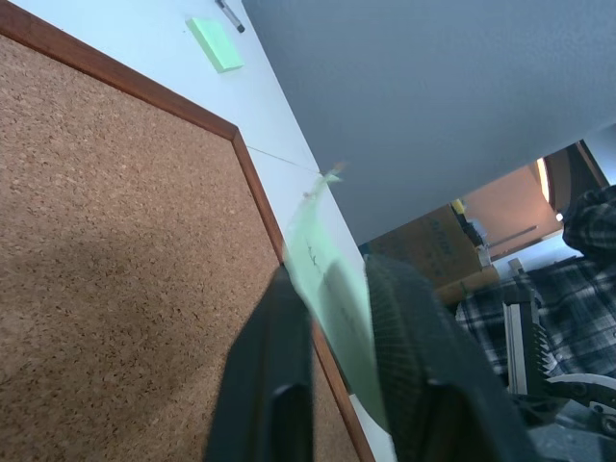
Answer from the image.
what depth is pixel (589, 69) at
Estimated at 65.2 cm.
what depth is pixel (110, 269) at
Estimated at 13.5 cm.
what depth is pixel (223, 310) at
Estimated at 18.3 cm.
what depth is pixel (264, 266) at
Estimated at 24.0 cm.
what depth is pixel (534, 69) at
Estimated at 65.3 cm.
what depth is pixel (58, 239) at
Estimated at 12.2 cm.
